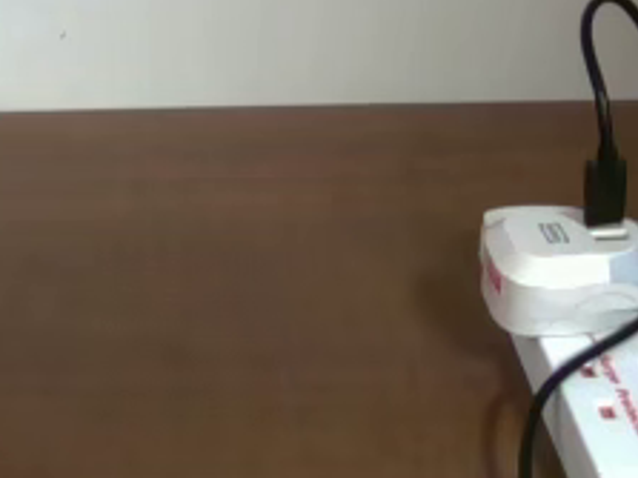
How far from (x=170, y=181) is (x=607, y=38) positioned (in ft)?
1.015

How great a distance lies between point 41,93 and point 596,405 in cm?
42.3

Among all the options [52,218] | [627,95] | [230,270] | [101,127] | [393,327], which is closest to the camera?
[393,327]

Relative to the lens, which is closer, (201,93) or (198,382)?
(198,382)

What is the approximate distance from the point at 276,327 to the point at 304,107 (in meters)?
0.251

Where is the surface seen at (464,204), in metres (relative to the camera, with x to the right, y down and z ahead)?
(0.079, -0.019, 0.516)

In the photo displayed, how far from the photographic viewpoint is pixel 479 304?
0.431 metres

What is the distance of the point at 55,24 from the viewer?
0.585m

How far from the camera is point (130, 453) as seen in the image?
34.3 cm

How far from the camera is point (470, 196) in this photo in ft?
1.716

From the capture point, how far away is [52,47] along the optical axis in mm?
593

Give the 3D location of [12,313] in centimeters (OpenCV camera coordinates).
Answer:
(-13.9, 3.4, 41.6)

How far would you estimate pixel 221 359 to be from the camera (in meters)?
0.392

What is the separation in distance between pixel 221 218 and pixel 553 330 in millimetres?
198

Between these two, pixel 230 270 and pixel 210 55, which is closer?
pixel 230 270

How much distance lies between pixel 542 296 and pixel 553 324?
14 mm

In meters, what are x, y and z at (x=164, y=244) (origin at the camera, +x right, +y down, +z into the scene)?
(-0.079, 0.003, 0.469)

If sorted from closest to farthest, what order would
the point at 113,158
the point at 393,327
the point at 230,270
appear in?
the point at 393,327 → the point at 230,270 → the point at 113,158

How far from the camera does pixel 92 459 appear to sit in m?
0.340

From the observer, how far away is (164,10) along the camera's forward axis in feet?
1.926

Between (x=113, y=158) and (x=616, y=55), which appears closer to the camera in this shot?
(x=113, y=158)

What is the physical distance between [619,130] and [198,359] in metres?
0.346

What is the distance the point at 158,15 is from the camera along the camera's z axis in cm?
58.9
